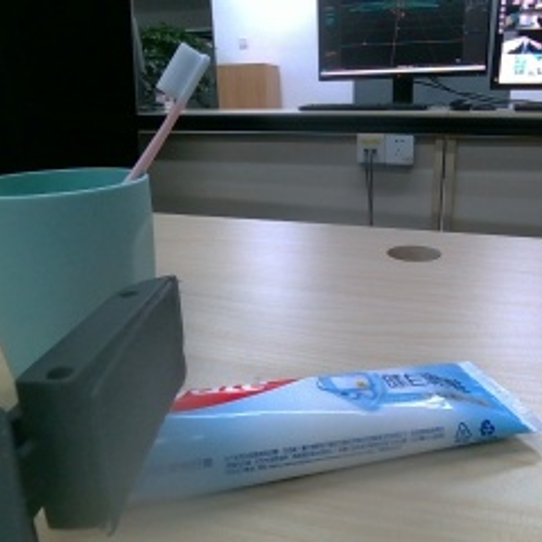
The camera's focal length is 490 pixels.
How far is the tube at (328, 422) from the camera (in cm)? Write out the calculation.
True size ~ 3.6 cm
Opposite edges: (320, 377), (337, 468)
Apparent size = sqrt((337 - 320)**2 + (468 - 377)**2) = 93 px
Depth = focal length * true size / apparent size = 490 * 3.6 / 93 = 19.0 cm
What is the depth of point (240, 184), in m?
1.614
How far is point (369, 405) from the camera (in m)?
0.192
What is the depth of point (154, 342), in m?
0.084
